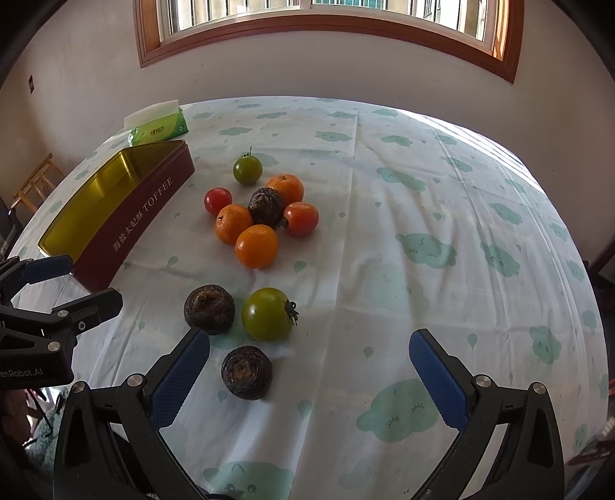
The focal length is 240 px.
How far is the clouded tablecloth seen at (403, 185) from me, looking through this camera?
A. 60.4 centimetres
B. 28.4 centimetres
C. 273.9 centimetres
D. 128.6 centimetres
B. 28.4 centimetres
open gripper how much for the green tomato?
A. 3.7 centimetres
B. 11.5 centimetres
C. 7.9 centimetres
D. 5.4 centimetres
A. 3.7 centimetres
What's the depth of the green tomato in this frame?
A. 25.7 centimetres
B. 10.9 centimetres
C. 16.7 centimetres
A. 25.7 centimetres
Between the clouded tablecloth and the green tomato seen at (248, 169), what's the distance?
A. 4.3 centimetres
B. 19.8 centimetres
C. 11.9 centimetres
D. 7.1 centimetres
B. 19.8 centimetres
